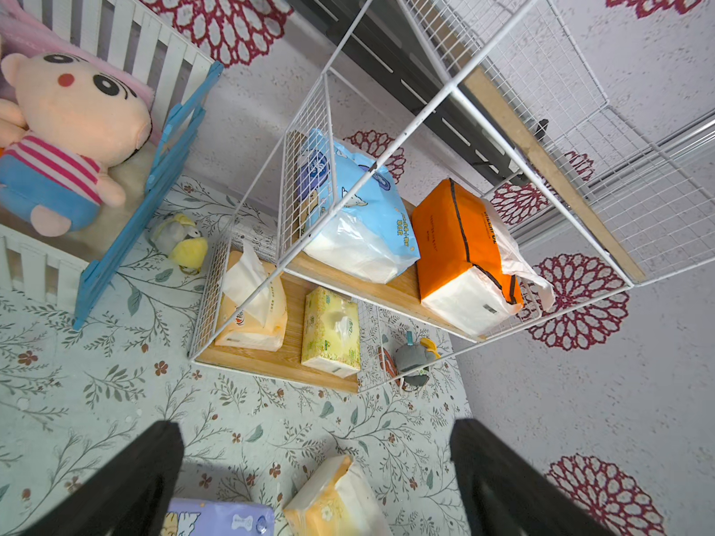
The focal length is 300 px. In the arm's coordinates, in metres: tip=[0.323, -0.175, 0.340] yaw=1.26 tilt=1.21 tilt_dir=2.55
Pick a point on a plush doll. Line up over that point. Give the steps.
Plush doll: at (87, 118)
Where the gripper would land: (128, 486)
Gap right in the image ≈ -0.157 m
Gap up in the image ≈ 0.268 m
Image right, in the arm's axes = (cos(yaw), sin(yaw)) = (cos(1.26), sin(1.26)) = (0.306, 0.952)
Image up, in the arm's axes = (-sin(yaw), cos(yaw)) = (-0.952, 0.306)
Move = gap right × image right + gap up × image up = -0.157 × (0.306, 0.952) + 0.268 × (-0.952, 0.306) = (-0.303, -0.067) m
Goal = tip + move = (0.323, -0.175) + (-0.303, -0.067) = (0.020, -0.242) m
Distance to move = √((-0.303)² + (-0.067)²) = 0.310 m
Lined up already (within 0.02 m)? 0.310 ≥ 0.02, so no
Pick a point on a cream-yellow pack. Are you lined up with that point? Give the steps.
Cream-yellow pack: at (331, 319)
Where the gripper would land: (128, 486)
Gap right in the image ≈ 0.219 m
Gap up in the image ≈ 0.222 m
Image right, in the arm's axes = (cos(yaw), sin(yaw)) = (cos(1.26), sin(1.26)) = (0.306, 0.952)
Image up, in the arm's axes = (-sin(yaw), cos(yaw)) = (-0.952, 0.306)
Move = gap right × image right + gap up × image up = 0.219 × (0.306, 0.952) + 0.222 × (-0.952, 0.306) = (-0.144, 0.276) m
Goal = tip + move = (0.323, -0.175) + (-0.144, 0.276) = (0.179, 0.101) m
Distance to move = √((-0.144)² + 0.276²) = 0.311 m
Lined up (within 0.02 m)? 0.311 ≥ 0.02, so no
